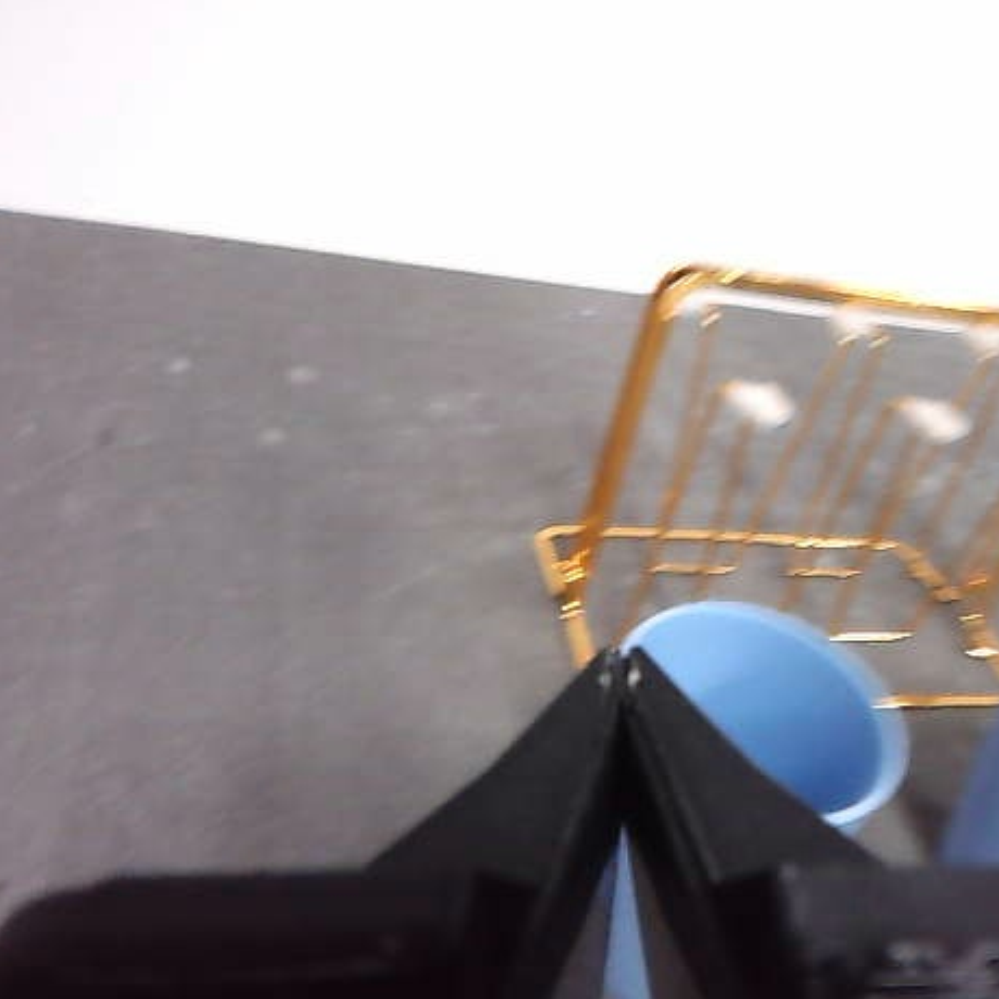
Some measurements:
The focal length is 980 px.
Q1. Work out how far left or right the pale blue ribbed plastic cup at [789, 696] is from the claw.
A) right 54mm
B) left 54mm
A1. A

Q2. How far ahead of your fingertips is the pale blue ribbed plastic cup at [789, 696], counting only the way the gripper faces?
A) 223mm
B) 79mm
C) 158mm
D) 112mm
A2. C

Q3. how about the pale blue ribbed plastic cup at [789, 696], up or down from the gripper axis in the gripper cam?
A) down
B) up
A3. A

